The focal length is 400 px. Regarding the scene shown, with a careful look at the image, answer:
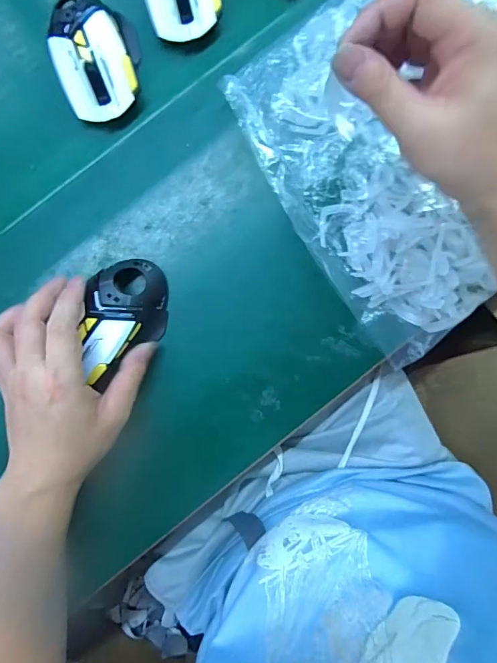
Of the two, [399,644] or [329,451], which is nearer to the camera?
[399,644]

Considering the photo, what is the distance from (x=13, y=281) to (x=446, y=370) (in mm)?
518

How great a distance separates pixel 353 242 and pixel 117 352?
222 mm

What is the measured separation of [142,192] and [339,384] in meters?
0.249

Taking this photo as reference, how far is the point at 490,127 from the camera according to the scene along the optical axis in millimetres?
213

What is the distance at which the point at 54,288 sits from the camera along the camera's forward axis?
31.9 cm

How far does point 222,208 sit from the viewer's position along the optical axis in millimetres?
360

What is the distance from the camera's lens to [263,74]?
34.1cm

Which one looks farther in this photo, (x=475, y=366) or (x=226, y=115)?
(x=475, y=366)

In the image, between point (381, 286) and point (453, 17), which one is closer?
point (453, 17)

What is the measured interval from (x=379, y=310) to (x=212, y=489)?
0.220 metres

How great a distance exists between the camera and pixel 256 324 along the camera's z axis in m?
0.366

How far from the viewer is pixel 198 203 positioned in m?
0.358

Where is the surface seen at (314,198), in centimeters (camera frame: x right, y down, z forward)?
(5.9, -11.9, 35.6)

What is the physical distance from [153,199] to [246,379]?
18.3 cm

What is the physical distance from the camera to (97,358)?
0.324m

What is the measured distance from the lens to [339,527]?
34.9 cm

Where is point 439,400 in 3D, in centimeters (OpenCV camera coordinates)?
(25.9, 9.2, 55.2)

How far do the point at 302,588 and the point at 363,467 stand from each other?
129mm

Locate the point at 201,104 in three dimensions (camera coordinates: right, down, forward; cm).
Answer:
(-4.1, -19.6, 34.0)

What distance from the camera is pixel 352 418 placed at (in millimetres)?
424

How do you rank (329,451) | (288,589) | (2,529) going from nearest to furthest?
(2,529) < (288,589) < (329,451)

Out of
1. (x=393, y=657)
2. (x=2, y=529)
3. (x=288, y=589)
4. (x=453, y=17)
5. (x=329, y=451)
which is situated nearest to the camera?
(x=453, y=17)
